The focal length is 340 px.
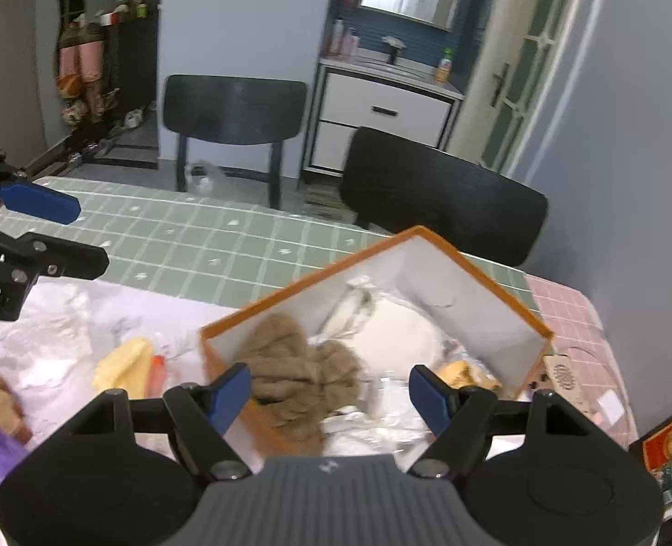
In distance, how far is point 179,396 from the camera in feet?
0.28

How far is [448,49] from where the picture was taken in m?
1.68

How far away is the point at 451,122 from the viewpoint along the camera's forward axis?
5.567 feet

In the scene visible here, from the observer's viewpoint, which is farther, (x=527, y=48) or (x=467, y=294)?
(x=527, y=48)

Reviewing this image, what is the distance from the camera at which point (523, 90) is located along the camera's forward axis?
3.839 feet

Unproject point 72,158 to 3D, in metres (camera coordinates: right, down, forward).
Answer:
(-1.876, -0.849, 1.837)

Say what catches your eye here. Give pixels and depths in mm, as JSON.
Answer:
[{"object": "brown fuzzy cloth", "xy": [300, 378], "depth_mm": 303}, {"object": "yellow snack packet", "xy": [463, 374], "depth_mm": 359}, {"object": "orange box", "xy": [480, 277], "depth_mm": 379}]

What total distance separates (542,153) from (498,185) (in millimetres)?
437

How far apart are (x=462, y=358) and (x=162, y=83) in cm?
203.9

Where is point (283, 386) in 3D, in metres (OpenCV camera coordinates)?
(-0.047, 0.101, 0.293)

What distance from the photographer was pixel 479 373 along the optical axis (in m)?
0.36

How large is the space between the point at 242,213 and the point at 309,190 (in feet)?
5.05

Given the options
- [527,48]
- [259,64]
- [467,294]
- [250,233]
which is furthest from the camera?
[259,64]

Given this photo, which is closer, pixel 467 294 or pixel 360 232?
pixel 467 294

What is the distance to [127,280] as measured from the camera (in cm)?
40.6

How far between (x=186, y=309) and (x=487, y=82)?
5.618ft

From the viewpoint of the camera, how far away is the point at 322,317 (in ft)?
1.27

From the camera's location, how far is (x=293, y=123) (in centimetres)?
87.0
